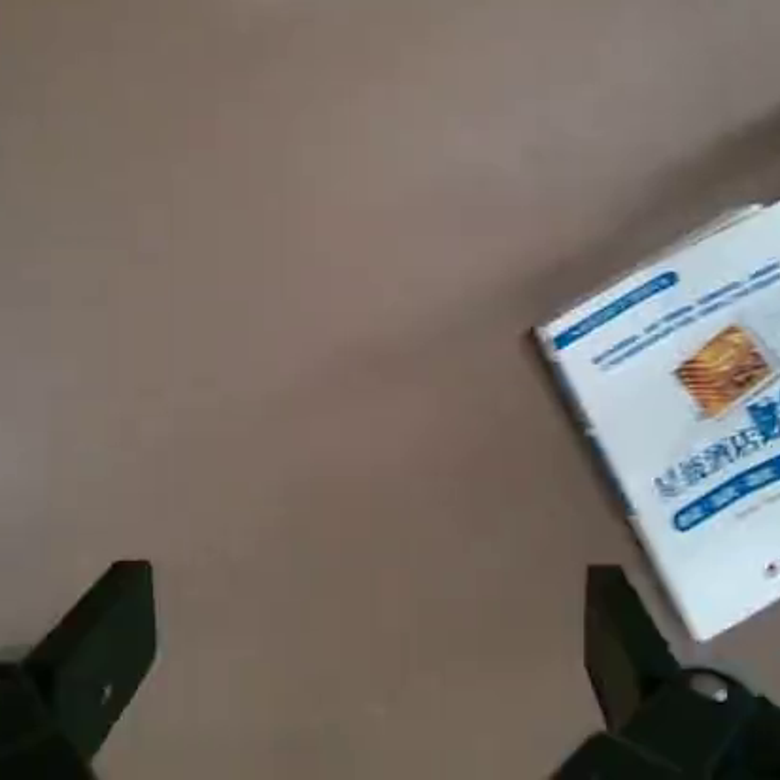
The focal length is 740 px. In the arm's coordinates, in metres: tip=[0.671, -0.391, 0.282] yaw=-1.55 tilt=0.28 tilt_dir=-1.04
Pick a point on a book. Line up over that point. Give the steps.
Book: pixel (714, 378)
Going straight down, the gripper lands at: (288, 427)
Gap right in the image: about 0.263 m
Gap up in the image: about 0.028 m
Image right, in the arm's axes = (cos(yaw), sin(yaw)) = (cos(-1.55), sin(-1.55)) = (0.021, -1.000)
Image up, in the arm's axes = (-sin(yaw), cos(yaw)) = (1.000, 0.021)
Move = gap right * image right + gap up * image up = 0.263 * (0.021, -1.000) + 0.028 * (1.000, 0.021) = (0.034, -0.262) m
Goal = tip + move = (0.671, -0.391) + (0.034, -0.262) = (0.705, -0.653) m
Length of the move = sqrt(0.034^2 + (-0.262)^2) = 0.264 m
Lined up to begin with (within 0.02 m)? 0.264 >= 0.02, so no
